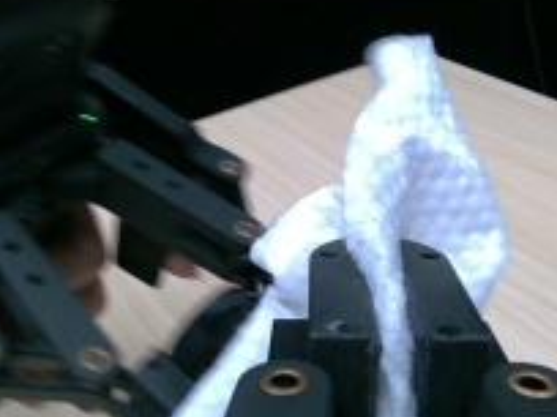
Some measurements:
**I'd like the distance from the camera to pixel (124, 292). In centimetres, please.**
approximately 35.0 cm

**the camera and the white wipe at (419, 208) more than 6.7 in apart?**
no

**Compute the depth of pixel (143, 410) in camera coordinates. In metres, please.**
approximately 0.128 m

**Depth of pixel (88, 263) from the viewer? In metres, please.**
approximately 0.192 m

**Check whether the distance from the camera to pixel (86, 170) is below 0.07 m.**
no

